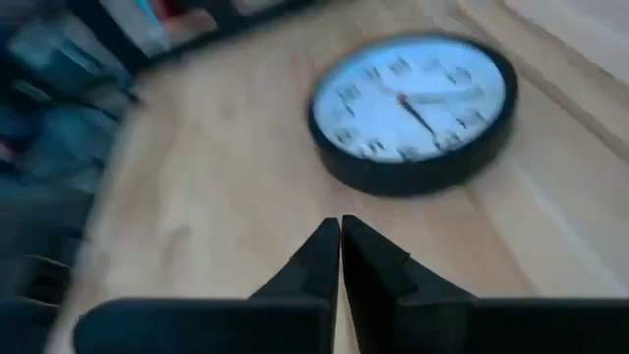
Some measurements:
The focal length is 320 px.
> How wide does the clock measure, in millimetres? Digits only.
192
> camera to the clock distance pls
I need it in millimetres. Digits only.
335
